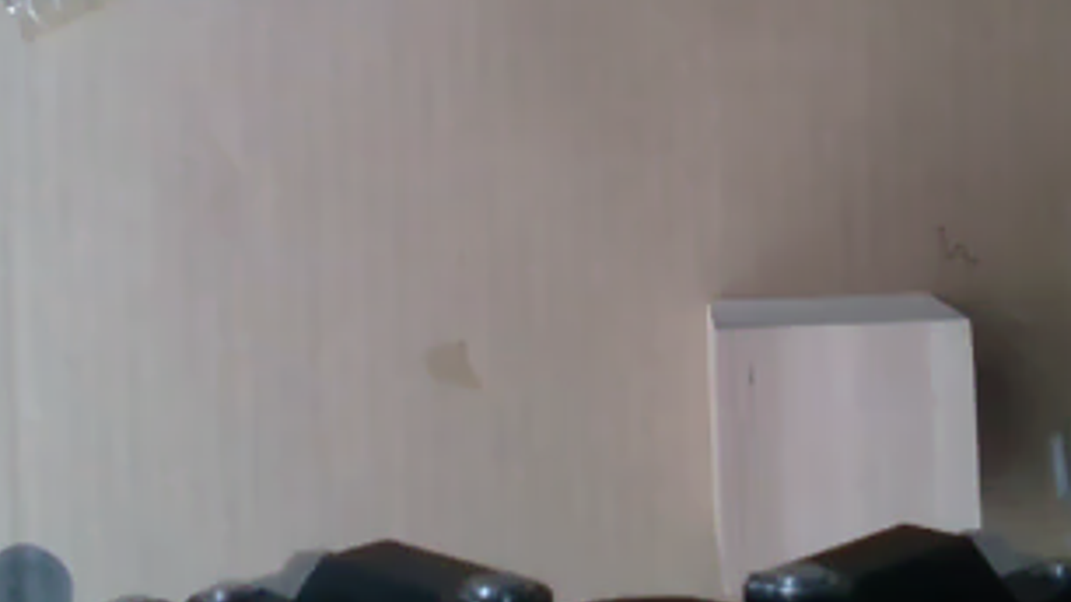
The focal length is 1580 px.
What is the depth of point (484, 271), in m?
0.408
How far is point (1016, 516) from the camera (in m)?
0.410
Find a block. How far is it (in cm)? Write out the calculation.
Position in the image: (841, 369)
Endpoints: (716, 448), (975, 437)
Size in pixels = √((975 − 716)² + (448 − 437)²) = 259 px
Real size ≈ 5.8 cm
Depth = focal length × real size / size in pixels = 1580 × 5.8 / 259 = 35.4 cm
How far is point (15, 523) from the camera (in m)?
0.404
